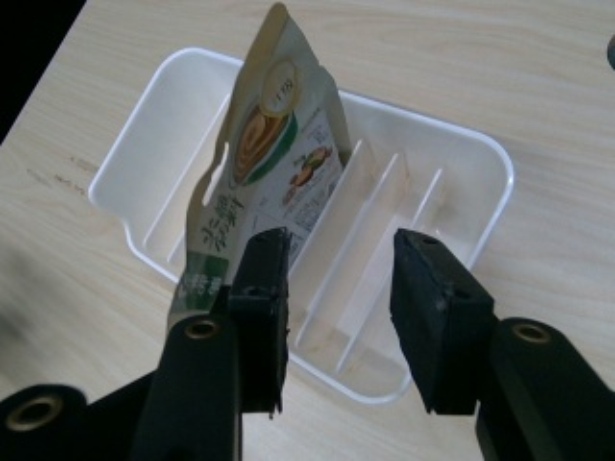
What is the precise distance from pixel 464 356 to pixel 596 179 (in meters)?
0.248

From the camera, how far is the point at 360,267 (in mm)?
275

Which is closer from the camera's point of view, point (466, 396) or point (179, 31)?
point (466, 396)

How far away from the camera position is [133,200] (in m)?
0.299

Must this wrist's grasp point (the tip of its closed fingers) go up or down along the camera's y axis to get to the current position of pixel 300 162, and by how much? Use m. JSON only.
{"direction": "up", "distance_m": 0.040}

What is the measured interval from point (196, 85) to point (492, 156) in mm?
207

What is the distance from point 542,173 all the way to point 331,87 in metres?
0.164

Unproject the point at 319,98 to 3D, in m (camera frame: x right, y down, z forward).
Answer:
(0.006, -0.061, 0.193)

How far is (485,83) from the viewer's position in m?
0.303

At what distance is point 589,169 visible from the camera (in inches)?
10.43

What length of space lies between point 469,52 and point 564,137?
0.094 meters

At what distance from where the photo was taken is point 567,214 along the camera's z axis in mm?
262

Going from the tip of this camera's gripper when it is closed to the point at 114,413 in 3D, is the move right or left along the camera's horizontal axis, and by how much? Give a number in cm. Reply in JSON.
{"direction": "left", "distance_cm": 3.4}

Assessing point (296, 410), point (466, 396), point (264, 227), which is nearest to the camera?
point (466, 396)

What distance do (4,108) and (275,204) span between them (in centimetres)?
49.3

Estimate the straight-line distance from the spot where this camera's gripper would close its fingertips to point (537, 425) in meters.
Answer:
0.067

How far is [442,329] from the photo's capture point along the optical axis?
0.072m

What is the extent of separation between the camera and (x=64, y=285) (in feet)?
1.256

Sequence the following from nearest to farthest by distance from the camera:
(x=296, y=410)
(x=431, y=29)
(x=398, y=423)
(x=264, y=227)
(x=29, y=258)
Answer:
(x=264, y=227)
(x=398, y=423)
(x=296, y=410)
(x=431, y=29)
(x=29, y=258)

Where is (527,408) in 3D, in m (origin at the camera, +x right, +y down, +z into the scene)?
(0.029, 0.023, 0.055)

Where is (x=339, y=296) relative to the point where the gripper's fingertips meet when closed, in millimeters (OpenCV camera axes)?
(13, 35, 150)

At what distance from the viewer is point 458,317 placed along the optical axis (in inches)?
2.80

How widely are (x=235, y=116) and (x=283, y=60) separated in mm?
30

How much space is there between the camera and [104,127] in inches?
16.52

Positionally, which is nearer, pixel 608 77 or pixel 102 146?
pixel 608 77

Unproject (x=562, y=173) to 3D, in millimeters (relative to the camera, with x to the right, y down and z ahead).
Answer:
(163, -36, 270)

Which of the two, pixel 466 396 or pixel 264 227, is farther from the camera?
pixel 264 227
